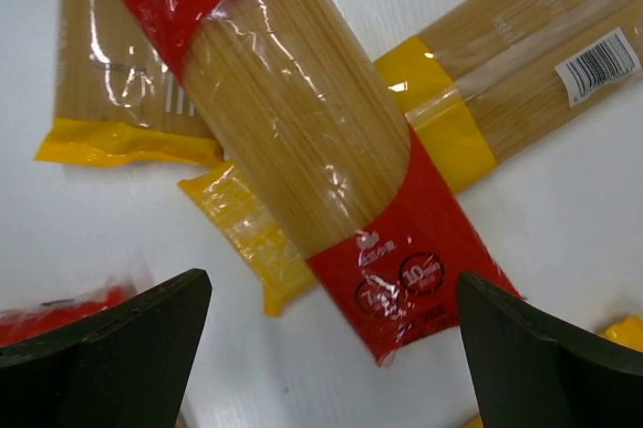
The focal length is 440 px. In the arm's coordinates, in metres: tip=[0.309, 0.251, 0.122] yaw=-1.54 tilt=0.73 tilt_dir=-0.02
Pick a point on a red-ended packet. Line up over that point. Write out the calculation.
Red-ended packet: pixel (257, 44)
Where the gripper would land: (330, 250)
Gap right in the image ≈ -0.030 m
Gap up in the image ≈ 0.090 m
Image right, in the arm's axes = (cos(yaw), sin(yaw)) = (cos(-1.54), sin(-1.54)) = (0.031, -1.000)
Image up, in the arm's axes = (-sin(yaw), cos(yaw)) = (1.000, 0.031)
Move = gap right × image right + gap up × image up = -0.030 × (0.031, -1.000) + 0.090 × (1.000, 0.031) = (0.089, 0.033) m
Goal = tip + move = (0.309, 0.251) + (0.089, 0.033) = (0.398, 0.284) m
Length of the move = √(0.089² + 0.033²) = 0.095 m
Lined up already (within 0.02 m)? 0.095 ≥ 0.02, so no
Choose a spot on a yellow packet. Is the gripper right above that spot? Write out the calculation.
Yellow packet: pixel (124, 111)
Where the gripper would land: (330, 250)
Gap right in the image ≈ -0.103 m
Gap up in the image ≈ 0.066 m
Image right, in the arm's axes = (cos(yaw), sin(yaw)) = (cos(-1.54), sin(-1.54)) = (0.031, -1.000)
Image up, in the arm's axes = (-sin(yaw), cos(yaw)) = (1.000, 0.031)
Move = gap right × image right + gap up × image up = -0.103 × (0.031, -1.000) + 0.066 × (1.000, 0.031) = (0.063, 0.105) m
Goal = tip + move = (0.309, 0.251) + (0.063, 0.105) = (0.372, 0.356) m
Length of the move = √(0.063² + 0.105²) = 0.122 m
Lined up (within 0.02 m)? 0.122 ≥ 0.02, so no
